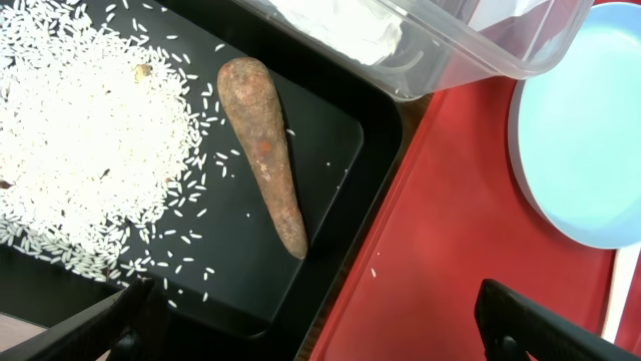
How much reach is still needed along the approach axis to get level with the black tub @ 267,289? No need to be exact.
about 9 cm
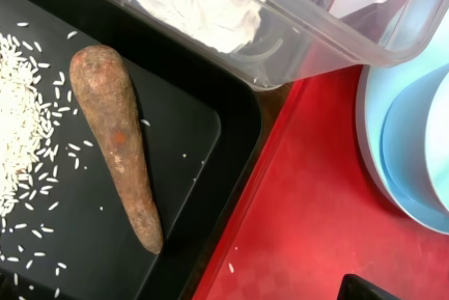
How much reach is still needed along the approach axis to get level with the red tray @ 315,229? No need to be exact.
about 13 cm
